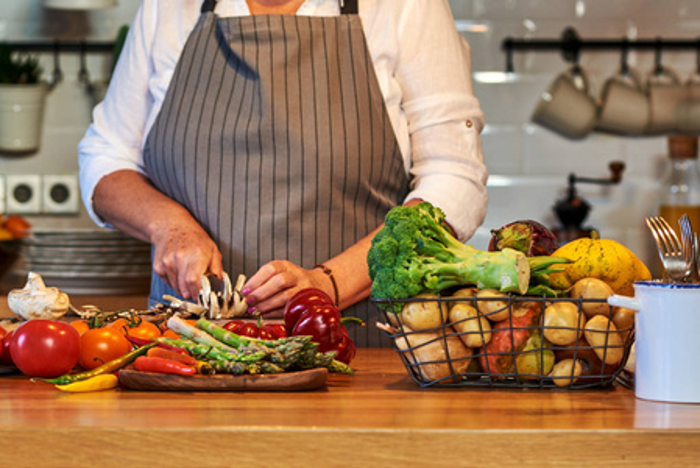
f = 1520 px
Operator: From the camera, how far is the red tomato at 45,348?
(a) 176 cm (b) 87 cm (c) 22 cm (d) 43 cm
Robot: (a) 176 cm
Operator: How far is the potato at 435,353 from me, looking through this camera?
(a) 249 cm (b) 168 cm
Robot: (b) 168 cm
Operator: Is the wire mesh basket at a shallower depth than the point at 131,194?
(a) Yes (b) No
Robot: (a) Yes
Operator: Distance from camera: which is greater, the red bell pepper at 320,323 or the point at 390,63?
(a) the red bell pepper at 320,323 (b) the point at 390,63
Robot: (b) the point at 390,63
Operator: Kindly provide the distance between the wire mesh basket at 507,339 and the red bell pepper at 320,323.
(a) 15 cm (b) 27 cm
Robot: (b) 27 cm
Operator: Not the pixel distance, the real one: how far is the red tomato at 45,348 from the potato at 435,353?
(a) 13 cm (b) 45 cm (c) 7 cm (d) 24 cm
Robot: (b) 45 cm
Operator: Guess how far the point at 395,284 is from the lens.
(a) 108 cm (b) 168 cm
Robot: (b) 168 cm
